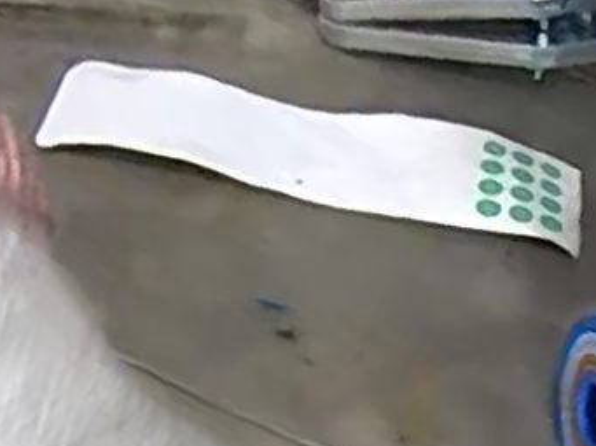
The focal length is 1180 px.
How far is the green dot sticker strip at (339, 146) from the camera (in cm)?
49.1
